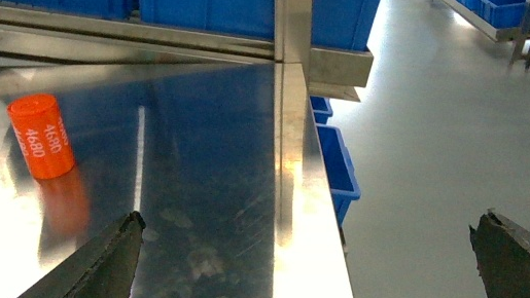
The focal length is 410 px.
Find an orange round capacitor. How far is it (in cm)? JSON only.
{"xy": [36, 117], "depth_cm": 41.9}
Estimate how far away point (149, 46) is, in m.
0.77
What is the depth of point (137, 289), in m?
0.33
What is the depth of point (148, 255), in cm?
36.3
